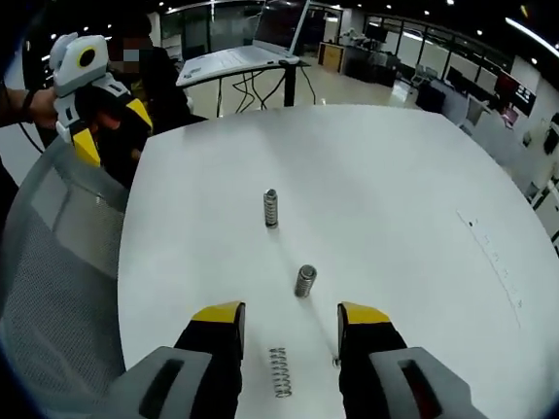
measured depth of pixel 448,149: 17.9 inches
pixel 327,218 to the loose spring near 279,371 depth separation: 4.8 inches
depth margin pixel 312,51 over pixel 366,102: 72.6 inches
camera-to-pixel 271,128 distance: 17.0 inches
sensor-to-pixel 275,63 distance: 14.0 inches
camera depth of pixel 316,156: 14.4 inches
